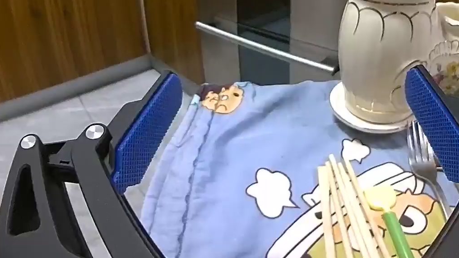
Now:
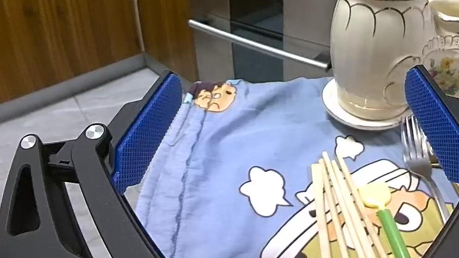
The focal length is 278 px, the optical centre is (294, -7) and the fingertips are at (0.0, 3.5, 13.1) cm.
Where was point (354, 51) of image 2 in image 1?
[362, 55]
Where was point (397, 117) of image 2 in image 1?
[403, 121]
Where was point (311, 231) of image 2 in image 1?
[317, 233]
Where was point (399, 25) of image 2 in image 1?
[407, 29]
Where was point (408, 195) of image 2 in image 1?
[413, 198]
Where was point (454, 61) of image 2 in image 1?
out of view
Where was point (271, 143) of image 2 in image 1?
[278, 145]
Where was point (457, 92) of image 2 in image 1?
out of view
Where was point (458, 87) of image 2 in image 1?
out of view
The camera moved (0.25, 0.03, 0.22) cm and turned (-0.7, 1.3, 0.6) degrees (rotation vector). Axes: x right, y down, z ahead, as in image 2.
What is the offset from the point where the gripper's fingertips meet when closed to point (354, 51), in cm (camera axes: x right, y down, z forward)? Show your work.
In image 1: (362, 55)
Lens distortion: small
Without the rotation = (362, 55) rotated by (0.7, -1.3, -0.6) degrees = (356, 50)
Parallax in x = 356 − 354 = 2 px, too small to triangulate
Estimated depth ≈ 22.0 cm
Right of the camera ≈ 4.9 cm
Down from the camera ≈ 4.7 cm
Offset = (right, down, depth) − fingertips = (4.9, 4.7, 22.0) − (0.0, 3.5, 13.1) = (4.9, 1.2, 8.9) cm
If I closed now, would that point be between the fingertips? no
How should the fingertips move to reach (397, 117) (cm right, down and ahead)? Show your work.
In image 1: (403, 121)
Lens distortion: too large to triangulate
Estimated depth ≈ 23.1 cm
Right of the camera ≈ 9.7 cm
Down from the camera ≈ 11.7 cm
Offset = (right, down, depth) − fingertips = (9.7, 11.7, 23.1) − (0.0, 3.5, 13.1) = (9.7, 8.2, 10.0) cm
If I closed now, would that point be between the fingertips? no
